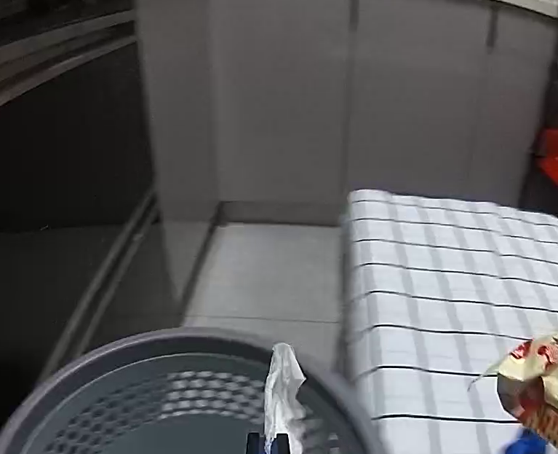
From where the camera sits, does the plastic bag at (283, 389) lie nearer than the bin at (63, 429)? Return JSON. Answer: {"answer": true}
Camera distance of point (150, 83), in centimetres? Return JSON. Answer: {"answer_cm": 68.2}
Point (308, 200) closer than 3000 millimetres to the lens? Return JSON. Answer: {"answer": true}
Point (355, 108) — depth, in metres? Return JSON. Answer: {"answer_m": 1.146}
